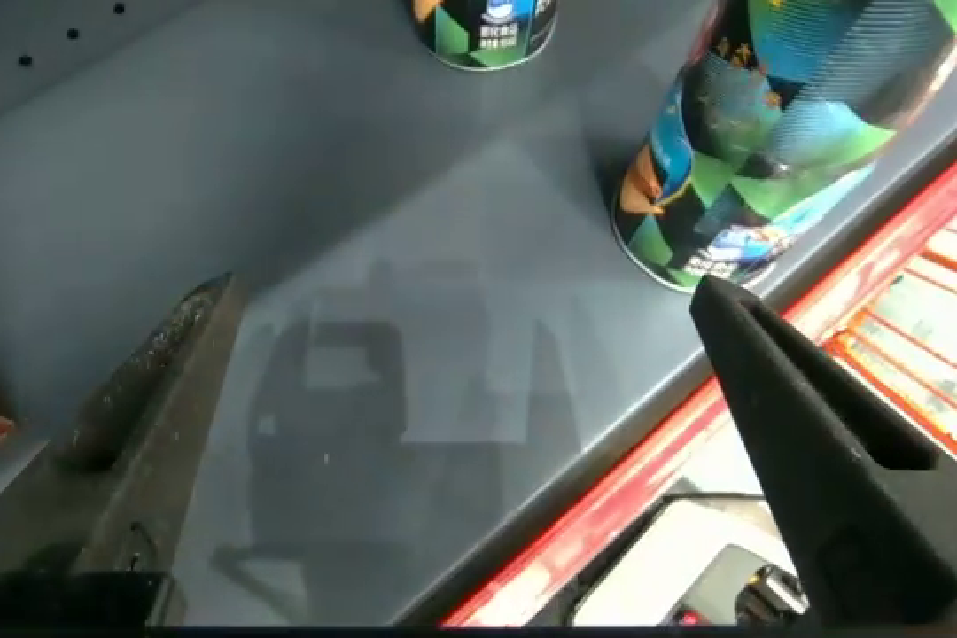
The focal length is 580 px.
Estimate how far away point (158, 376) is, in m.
0.097
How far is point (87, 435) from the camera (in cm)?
8.4
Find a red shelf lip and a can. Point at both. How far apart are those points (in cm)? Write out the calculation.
Red shelf lip: at (534, 576), depth ≈ 19.3 cm
Can: at (482, 34), depth ≈ 24.0 cm
Difference in the image plane ≈ 20.6 cm
Depth difference = 24.0 - 19.3 = 4.7 cm
Total distance = sqrt(difference in the image plane^2 + depth difference^2) = sqrt(20.6^2 + 4.7^2) = 21.1 cm
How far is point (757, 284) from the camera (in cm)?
22.2
